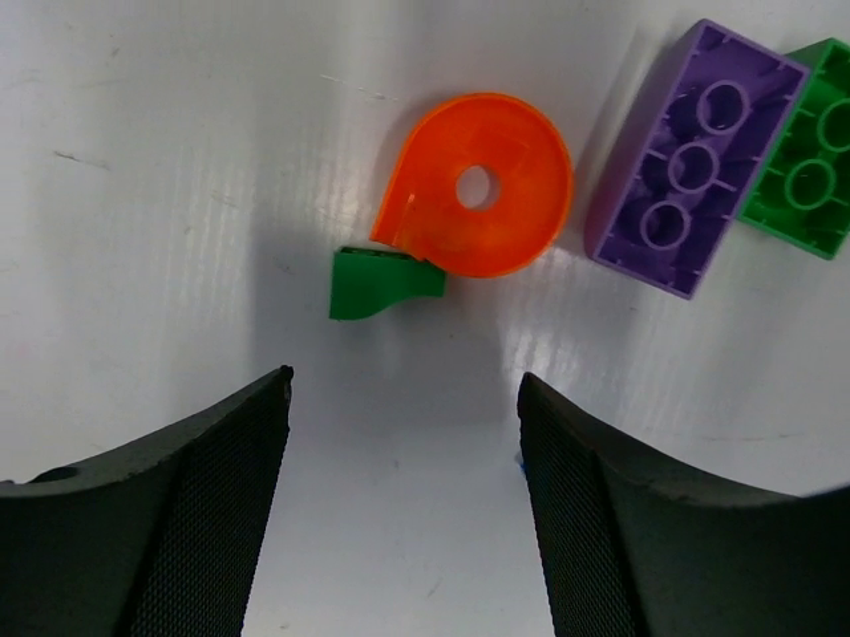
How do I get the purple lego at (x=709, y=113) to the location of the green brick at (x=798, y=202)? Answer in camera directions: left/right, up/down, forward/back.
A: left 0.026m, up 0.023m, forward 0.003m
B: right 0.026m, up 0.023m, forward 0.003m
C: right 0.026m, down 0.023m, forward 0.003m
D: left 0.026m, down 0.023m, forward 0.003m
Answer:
C
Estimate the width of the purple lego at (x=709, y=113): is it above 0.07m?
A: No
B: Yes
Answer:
A
